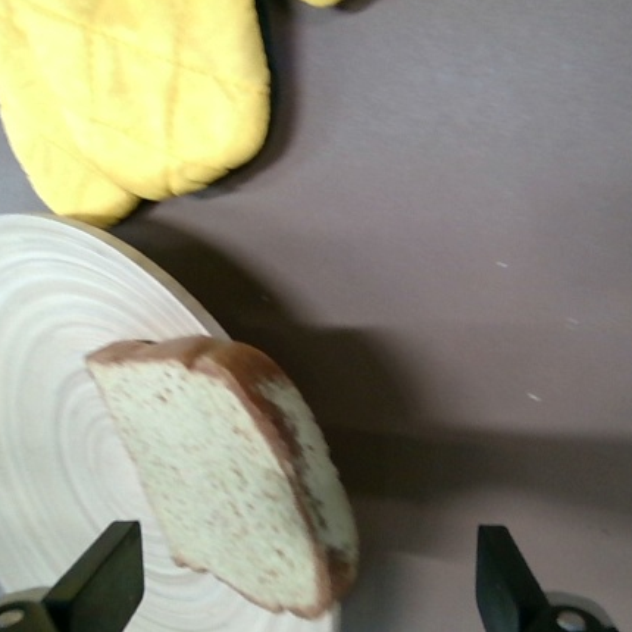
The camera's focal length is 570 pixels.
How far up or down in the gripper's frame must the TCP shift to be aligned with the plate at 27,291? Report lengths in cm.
up 6.4 centimetres
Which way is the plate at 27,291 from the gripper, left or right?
left
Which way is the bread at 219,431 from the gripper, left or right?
left
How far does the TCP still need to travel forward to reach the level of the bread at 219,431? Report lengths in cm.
about 2.9 centimetres
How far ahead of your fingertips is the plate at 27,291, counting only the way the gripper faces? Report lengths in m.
about 0.134 metres
